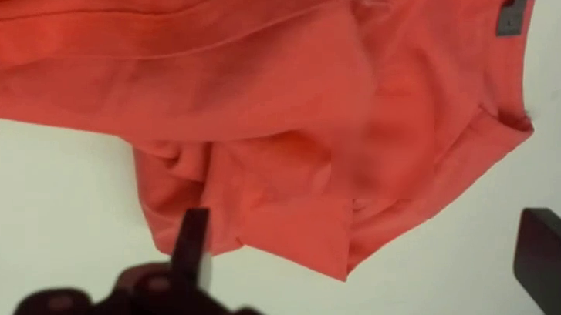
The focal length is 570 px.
I'd like the distance from the camera to the spot at (509, 205). I need it in meters. -> I'd say 0.418 m.
Between the spot at (386, 277) and the orange cloth @ (248, 71), how far is it, in meters? Answer 'none' if you can't see it. -> I'd say 0.268 m.
Is the distance from the camera to the spot at (62, 18) greater than the distance to the spot at (285, 266)? -> No
